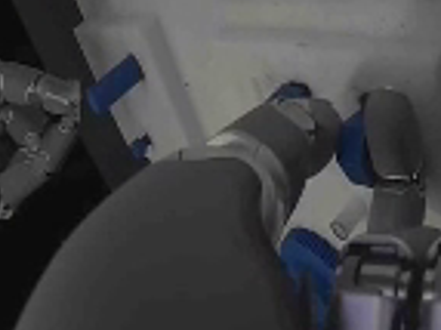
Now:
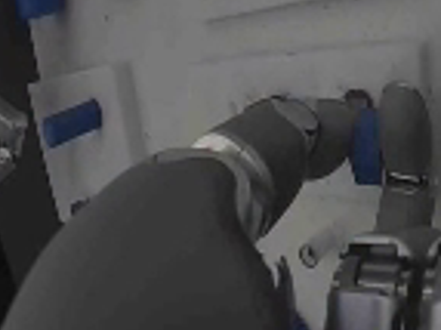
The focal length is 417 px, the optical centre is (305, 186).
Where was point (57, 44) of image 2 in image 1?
out of view
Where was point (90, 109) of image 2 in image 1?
[130, 65]
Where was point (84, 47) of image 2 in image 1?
[114, 1]
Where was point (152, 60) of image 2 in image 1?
[177, 19]
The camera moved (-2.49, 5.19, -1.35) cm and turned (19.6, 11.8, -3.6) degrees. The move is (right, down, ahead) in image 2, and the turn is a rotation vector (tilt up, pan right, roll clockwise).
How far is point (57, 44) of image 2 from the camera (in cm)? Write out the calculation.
Same point in image 1: out of view, so can't triangulate
Depth: about 28.0 cm
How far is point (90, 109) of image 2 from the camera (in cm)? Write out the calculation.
Same point in image 1: (130, 65)
Lens distortion: too large to triangulate
Depth: about 23.9 cm
